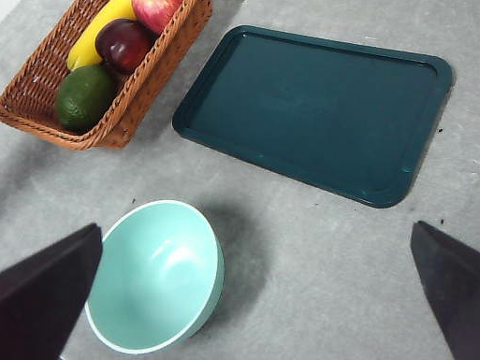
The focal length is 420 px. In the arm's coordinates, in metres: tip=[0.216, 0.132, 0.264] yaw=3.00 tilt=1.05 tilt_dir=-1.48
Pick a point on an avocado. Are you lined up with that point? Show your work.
Avocado: pixel (84, 97)
Where the gripper would land if it went straight down: below the image
Error right in the image ≈ -0.266 m
Error up in the image ≈ 0.261 m
Image right, in the arm's axes = (cos(yaw), sin(yaw)) = (cos(3.00), sin(3.00)) = (-0.990, 0.141)
Image up, in the arm's axes = (-sin(yaw), cos(yaw)) = (-0.141, -0.990)
Move = error right * image right + error up * image up = -0.266 * (-0.990, 0.141) + 0.261 * (-0.141, -0.990) = (0.227, -0.296) m
Goal = tip + move = (0.216, 0.132) + (0.227, -0.296) = (0.443, -0.164) m
Length of the move = sqrt(0.227^2 + (-0.296)^2) = 0.373 m
Lined up (within 0.02 m)? 0.373 >= 0.02, so no
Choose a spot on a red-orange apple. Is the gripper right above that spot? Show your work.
Red-orange apple: pixel (158, 1)
Where the gripper would land if it went straight down: below the image
Error right in the image ≈ -0.179 m
Error up in the image ≈ 0.370 m
Image right, in the arm's axes = (cos(yaw), sin(yaw)) = (cos(3.00), sin(3.00)) = (-0.990, 0.141)
Image up, in the arm's axes = (-sin(yaw), cos(yaw)) = (-0.141, -0.990)
Move = error right * image right + error up * image up = -0.179 * (-0.990, 0.141) + 0.370 * (-0.141, -0.990) = (0.125, -0.392) m
Goal = tip + move = (0.216, 0.132) + (0.125, -0.392) = (0.341, -0.260) m
Length of the move = sqrt(0.125^2 + (-0.392)^2) = 0.411 m
Lined up (within 0.02 m)? 0.411 >= 0.02, so no
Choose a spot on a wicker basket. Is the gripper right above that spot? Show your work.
Wicker basket: pixel (152, 75)
Where the gripper would land if it went straight down: below the image
Error right in the image ≈ -0.198 m
Error up in the image ≈ 0.293 m
Image right, in the arm's axes = (cos(yaw), sin(yaw)) = (cos(3.00), sin(3.00)) = (-0.990, 0.141)
Image up, in the arm's axes = (-sin(yaw), cos(yaw)) = (-0.141, -0.990)
Move = error right * image right + error up * image up = -0.198 * (-0.990, 0.141) + 0.293 * (-0.141, -0.990) = (0.155, -0.318) m
Goal = tip + move = (0.216, 0.132) + (0.155, -0.318) = (0.371, -0.186) m
Length of the move = sqrt(0.155^2 + (-0.318)^2) = 0.354 m
Lined up (within 0.02 m)? 0.354 >= 0.02, so no
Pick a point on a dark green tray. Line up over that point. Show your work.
Dark green tray: pixel (313, 112)
Where the gripper would land if it went straight down: below the image
Error right in the image ≈ -0.025 m
Error up in the image ≈ 0.222 m
Image right, in the arm's axes = (cos(yaw), sin(yaw)) = (cos(3.00), sin(3.00)) = (-0.990, 0.141)
Image up, in the arm's axes = (-sin(yaw), cos(yaw)) = (-0.141, -0.990)
Move = error right * image right + error up * image up = -0.025 * (-0.990, 0.141) + 0.222 * (-0.141, -0.990) = (-0.007, -0.223) m
Goal = tip + move = (0.216, 0.132) + (-0.007, -0.223) = (0.209, -0.091) m
Length of the move = sqrt((-0.007)^2 + (-0.223)^2) = 0.223 m
Lined up before the move (within 0.02 m)? 0.223 >= 0.02, so no
